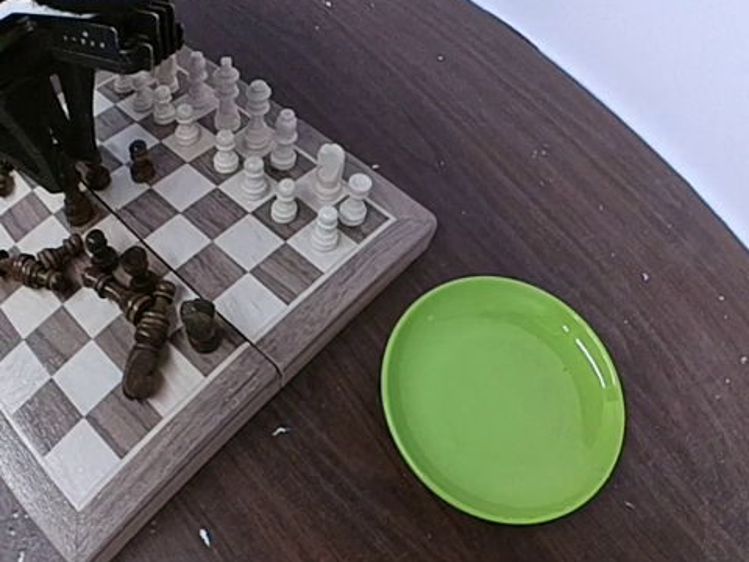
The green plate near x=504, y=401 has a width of 148 mm.
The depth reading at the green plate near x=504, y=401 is 305 mm.
